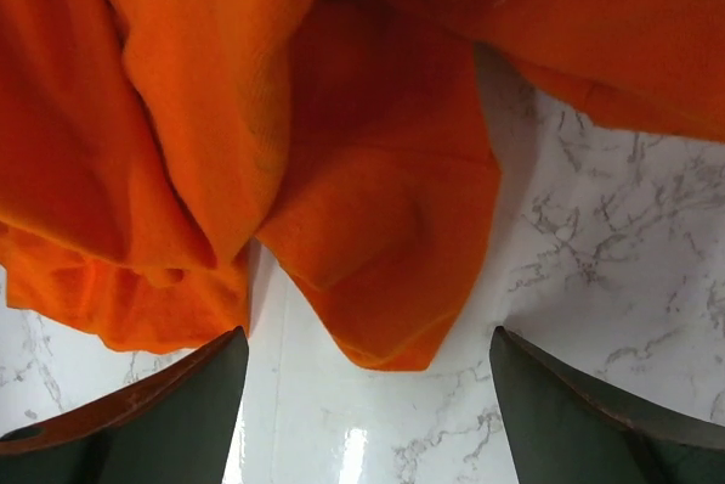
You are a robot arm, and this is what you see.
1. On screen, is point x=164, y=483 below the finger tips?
Yes
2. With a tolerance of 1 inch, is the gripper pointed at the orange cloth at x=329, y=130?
No
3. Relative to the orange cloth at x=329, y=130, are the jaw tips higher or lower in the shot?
Lower
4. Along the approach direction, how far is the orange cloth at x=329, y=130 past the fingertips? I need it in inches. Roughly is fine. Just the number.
1
